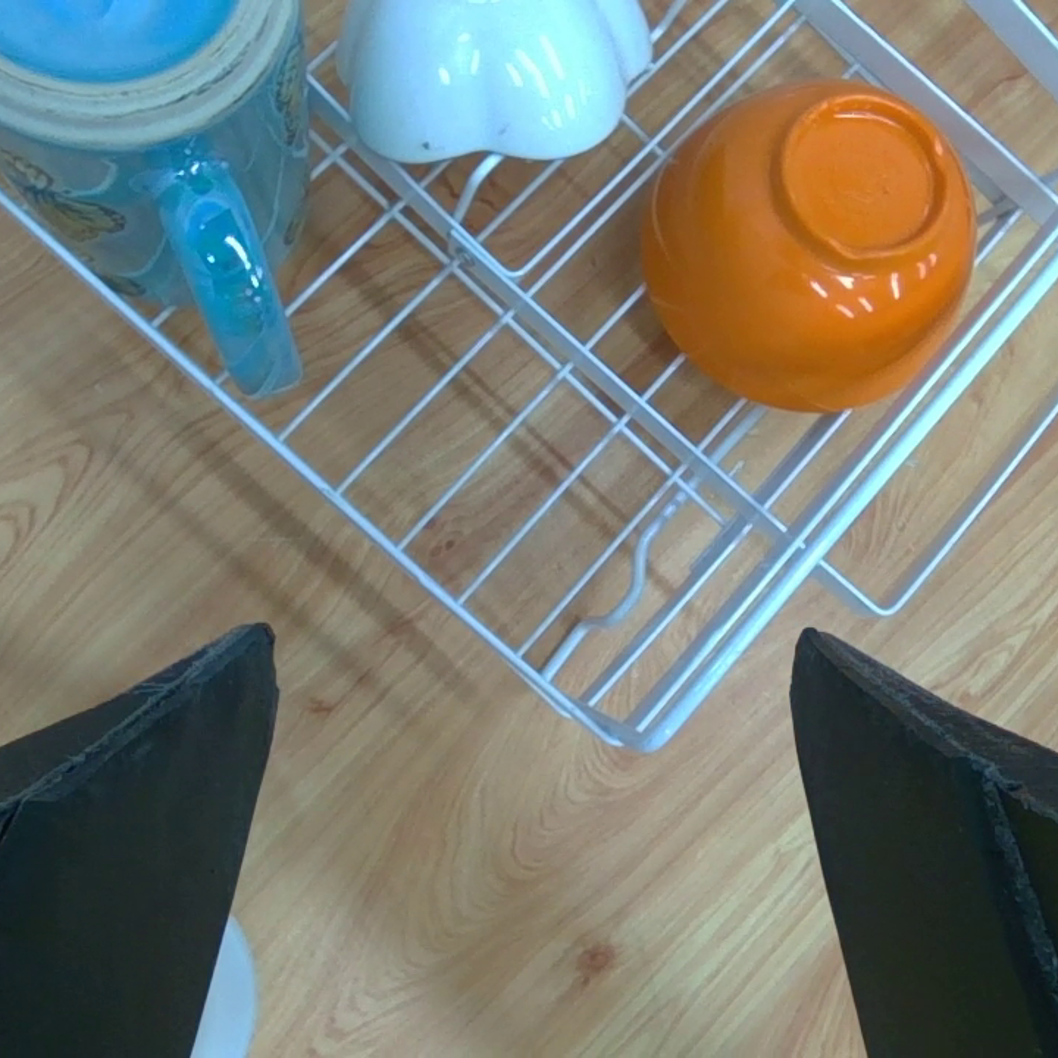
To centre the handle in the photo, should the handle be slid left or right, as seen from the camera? Right
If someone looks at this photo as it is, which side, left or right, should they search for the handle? Left
